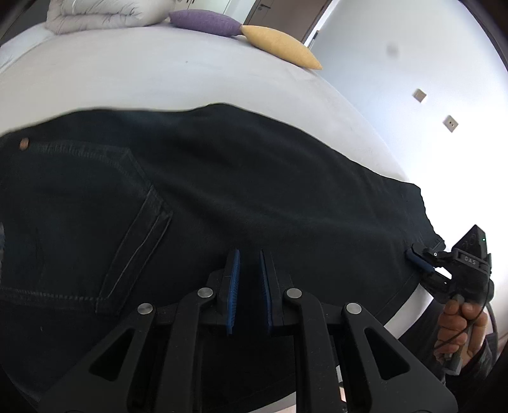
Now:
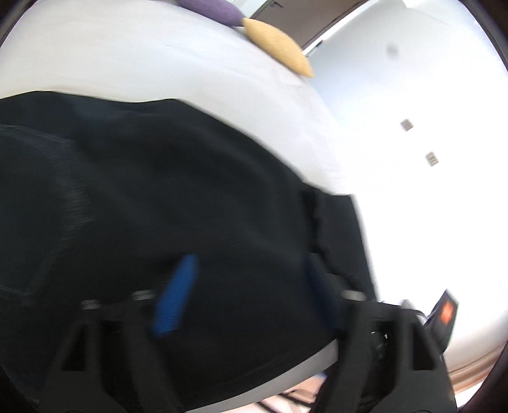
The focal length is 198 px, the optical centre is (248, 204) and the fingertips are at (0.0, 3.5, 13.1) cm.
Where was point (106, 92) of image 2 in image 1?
[152, 105]
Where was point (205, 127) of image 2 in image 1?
[254, 124]
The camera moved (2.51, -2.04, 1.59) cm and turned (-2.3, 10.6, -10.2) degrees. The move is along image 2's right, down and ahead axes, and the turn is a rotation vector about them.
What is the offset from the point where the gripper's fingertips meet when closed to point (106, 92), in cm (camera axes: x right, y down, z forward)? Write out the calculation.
In image 1: (152, 105)
Lens distortion: too large to triangulate
Depth ≈ 15.8 cm
Right of the camera ≈ -16.8 cm
Down from the camera ≈ -13.2 cm
From the fingertips = (right, down, depth) − fingertips = (-16.8, -13.2, 15.8) − (0.0, 3.5, 13.1) = (-16.8, -16.7, 2.7) cm
Between the fingers? no
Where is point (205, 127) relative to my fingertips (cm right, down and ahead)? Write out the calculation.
In image 1: (254, 124)
Lens distortion: too large to triangulate
Depth ≈ 19.1 cm
Right of the camera ≈ -4.5 cm
Down from the camera ≈ -8.0 cm
From the fingertips = (right, down, depth) − fingertips = (-4.5, -8.0, 19.1) − (0.0, 3.5, 13.1) = (-4.5, -11.5, 6.0) cm
Between the fingers? no
